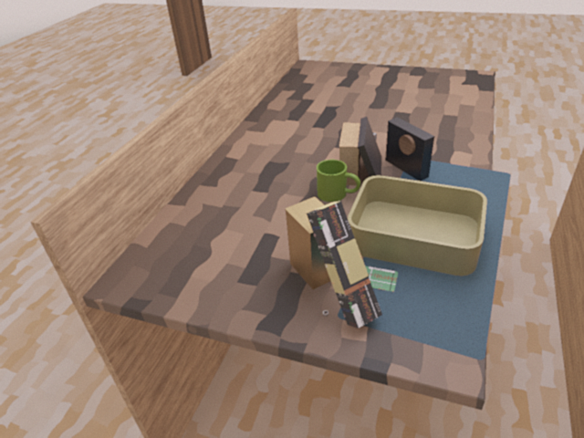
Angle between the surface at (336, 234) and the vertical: 36°
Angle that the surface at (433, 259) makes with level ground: 90°
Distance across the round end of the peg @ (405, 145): 47 mm
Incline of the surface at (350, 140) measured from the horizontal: 0°
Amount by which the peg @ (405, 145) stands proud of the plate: 8 mm
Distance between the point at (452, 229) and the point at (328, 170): 321 mm
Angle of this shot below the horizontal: 38°
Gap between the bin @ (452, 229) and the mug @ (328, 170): 21 mm
